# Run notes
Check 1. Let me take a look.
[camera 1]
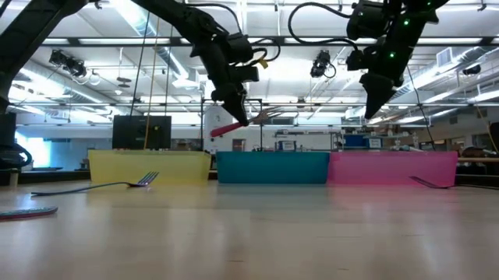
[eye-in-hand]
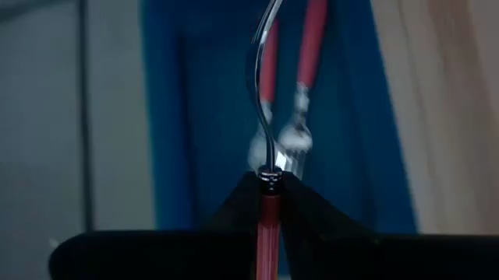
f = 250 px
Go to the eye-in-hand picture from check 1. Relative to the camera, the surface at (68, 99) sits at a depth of 318 mm.
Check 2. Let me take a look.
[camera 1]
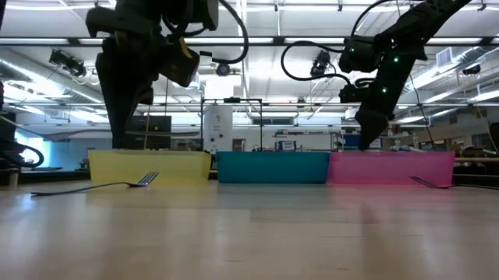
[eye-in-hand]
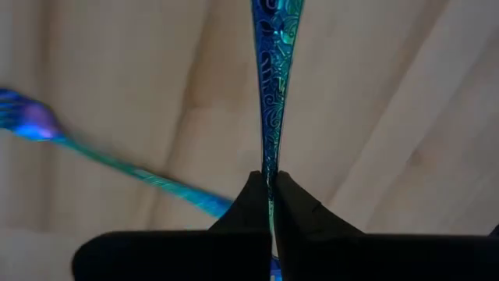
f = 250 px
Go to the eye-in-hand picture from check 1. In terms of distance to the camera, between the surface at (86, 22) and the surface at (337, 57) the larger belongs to the surface at (86, 22).
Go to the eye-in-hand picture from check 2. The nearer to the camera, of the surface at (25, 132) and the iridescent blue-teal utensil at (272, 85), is the iridescent blue-teal utensil at (272, 85).
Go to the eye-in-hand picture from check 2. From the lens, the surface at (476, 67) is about 184 mm away.
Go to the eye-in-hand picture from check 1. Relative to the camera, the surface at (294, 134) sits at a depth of 236 mm.
